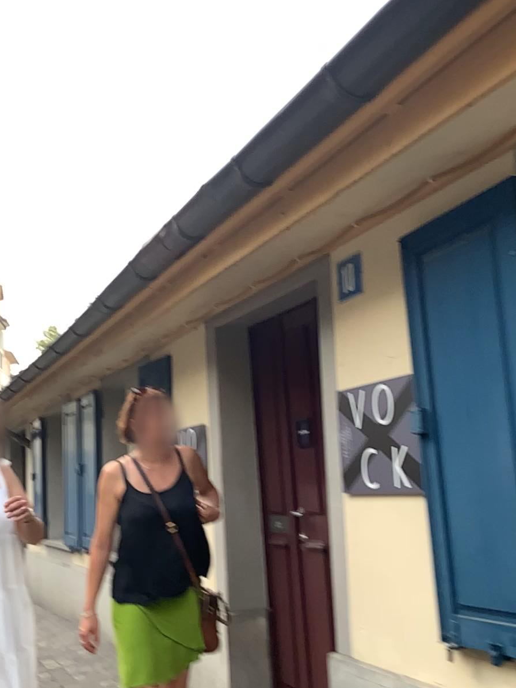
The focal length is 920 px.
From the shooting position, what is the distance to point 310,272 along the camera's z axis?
3.86 metres

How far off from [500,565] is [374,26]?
1.42 m

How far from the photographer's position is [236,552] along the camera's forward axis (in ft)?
15.8

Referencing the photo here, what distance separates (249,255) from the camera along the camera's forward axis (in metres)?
3.72

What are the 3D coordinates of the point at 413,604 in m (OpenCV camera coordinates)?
(0.50, 0.83, 2.98)

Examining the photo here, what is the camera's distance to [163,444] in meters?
3.73

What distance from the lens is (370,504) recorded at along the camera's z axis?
3201mm

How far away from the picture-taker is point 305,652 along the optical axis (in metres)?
4.39

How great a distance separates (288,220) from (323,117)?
26.9 inches

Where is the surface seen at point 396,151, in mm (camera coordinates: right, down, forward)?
(377, -525, 2500)

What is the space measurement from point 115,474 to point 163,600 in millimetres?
530

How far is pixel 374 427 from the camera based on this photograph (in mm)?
3197

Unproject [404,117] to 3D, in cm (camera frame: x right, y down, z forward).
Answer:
(39, -60, 242)

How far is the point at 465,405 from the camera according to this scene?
264cm

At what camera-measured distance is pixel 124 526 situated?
365cm
